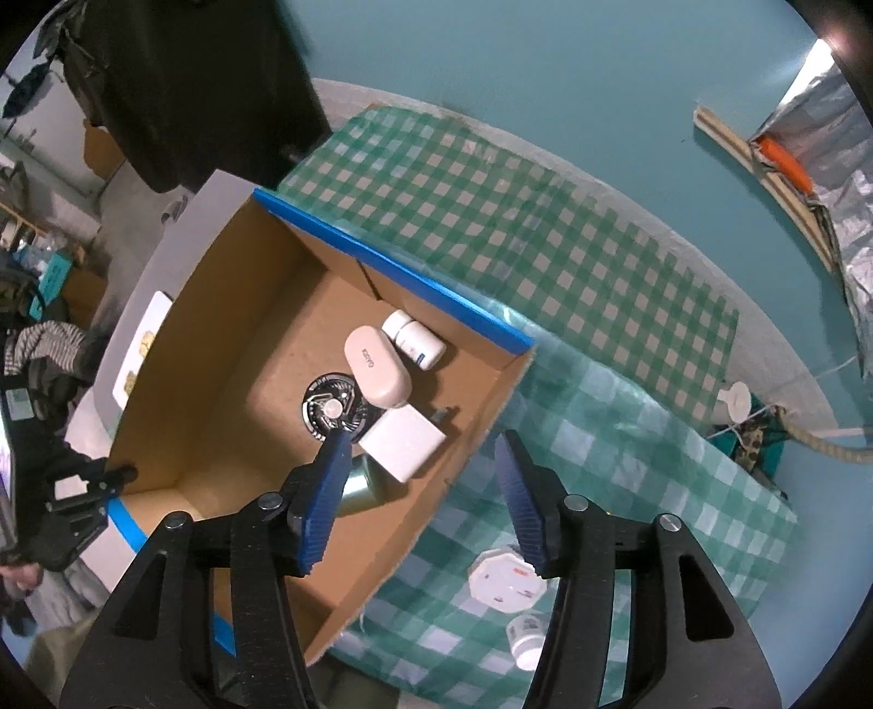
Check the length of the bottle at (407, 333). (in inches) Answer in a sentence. It's about 2.1 inches long.
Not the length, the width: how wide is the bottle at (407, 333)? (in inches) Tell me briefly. Best guess: 1.0 inches.
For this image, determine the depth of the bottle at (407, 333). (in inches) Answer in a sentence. I'd estimate 10.3 inches.
